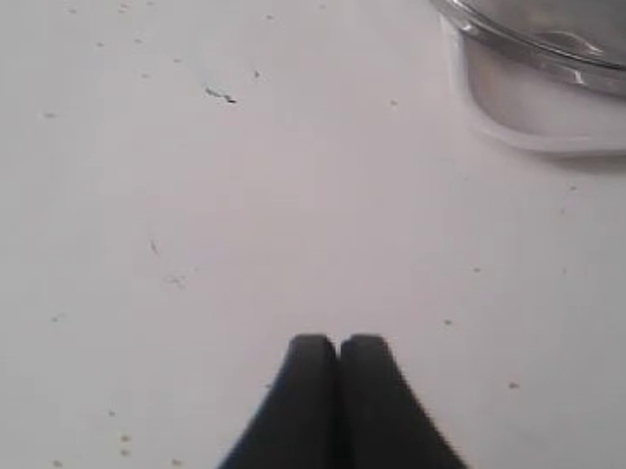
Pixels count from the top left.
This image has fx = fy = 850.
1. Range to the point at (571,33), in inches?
That's 10.9 in.
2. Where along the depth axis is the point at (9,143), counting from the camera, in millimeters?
Estimated at 307 mm.
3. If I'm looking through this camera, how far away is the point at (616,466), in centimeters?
I'd say 22.4 cm.
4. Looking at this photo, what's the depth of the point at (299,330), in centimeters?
It's roughly 25.3 cm from the lens.
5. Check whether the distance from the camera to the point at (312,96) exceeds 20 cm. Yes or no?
yes
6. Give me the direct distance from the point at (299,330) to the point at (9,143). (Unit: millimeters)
Roughly 132 mm in a straight line.
